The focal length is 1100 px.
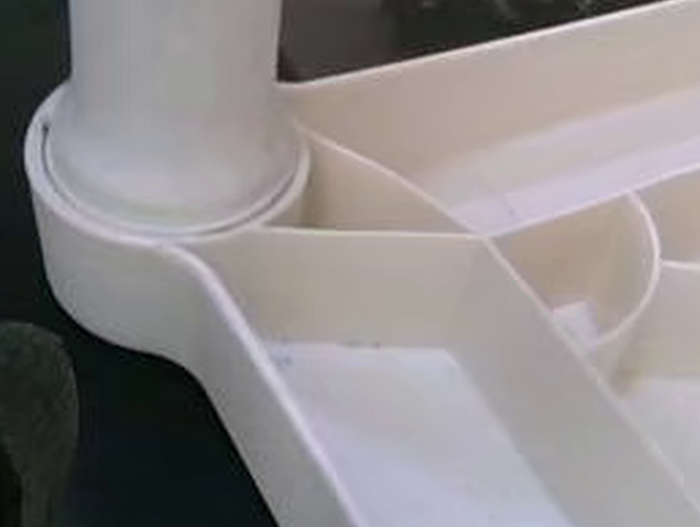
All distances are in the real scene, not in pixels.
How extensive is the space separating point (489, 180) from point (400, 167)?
0.068 ft

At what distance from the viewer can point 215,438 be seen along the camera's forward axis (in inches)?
8.03

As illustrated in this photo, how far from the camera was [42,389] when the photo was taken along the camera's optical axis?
94mm

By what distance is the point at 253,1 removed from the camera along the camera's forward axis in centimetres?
19.8

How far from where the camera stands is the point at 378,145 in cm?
24.6

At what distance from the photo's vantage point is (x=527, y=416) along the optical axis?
7.87 inches

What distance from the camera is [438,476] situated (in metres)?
0.20

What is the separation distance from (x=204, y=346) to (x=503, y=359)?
55 millimetres

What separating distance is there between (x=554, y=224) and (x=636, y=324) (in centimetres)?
2.5

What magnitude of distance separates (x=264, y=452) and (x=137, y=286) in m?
0.04

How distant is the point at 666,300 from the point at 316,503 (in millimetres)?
90

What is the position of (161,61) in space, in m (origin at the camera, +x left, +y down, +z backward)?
(0.034, -0.037, -0.198)

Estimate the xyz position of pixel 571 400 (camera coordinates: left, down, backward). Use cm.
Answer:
(-3.8, 2.4, -19.2)

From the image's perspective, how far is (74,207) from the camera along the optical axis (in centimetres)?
20.9

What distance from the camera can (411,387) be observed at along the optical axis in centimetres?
20.9

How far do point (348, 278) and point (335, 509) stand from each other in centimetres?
5.4

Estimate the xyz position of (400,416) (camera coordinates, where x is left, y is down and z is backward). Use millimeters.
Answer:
(-9, 28, -204)

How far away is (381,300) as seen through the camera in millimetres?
211
